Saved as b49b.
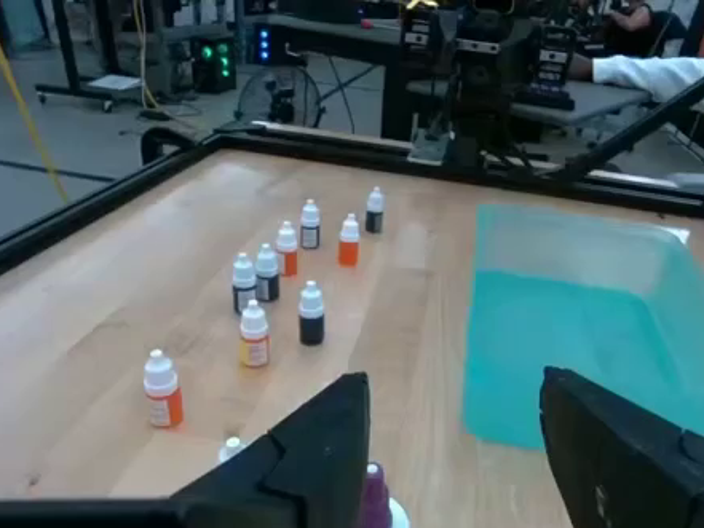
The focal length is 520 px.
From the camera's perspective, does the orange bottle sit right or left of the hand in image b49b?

Left.

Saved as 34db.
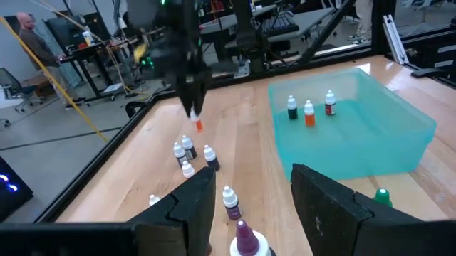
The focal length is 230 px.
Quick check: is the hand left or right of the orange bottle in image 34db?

Left.

